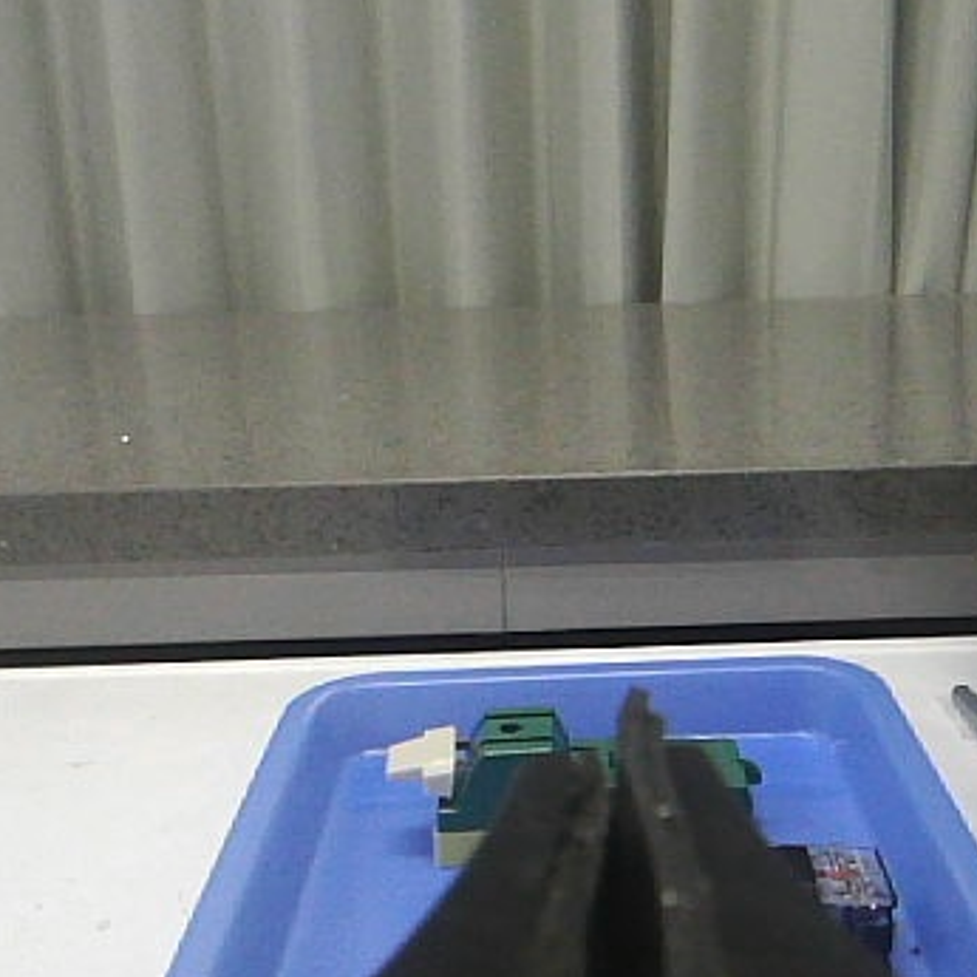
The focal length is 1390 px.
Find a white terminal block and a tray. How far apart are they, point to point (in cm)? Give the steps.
White terminal block: at (429, 754), depth ~ 52.9 cm
Tray: at (321, 882), depth ~ 51.8 cm
Difference across the image ~ 6.0 cm
Depth difference = 52.9 - 51.8 = 1.1 cm
Straight-line distance = sqrt(difference across the image**2 + depth difference**2) = sqrt(6.0**2 + 1.1**2) = 6.1 cm
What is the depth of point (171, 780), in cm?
60.5
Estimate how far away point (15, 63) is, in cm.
123.3
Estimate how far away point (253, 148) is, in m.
1.271
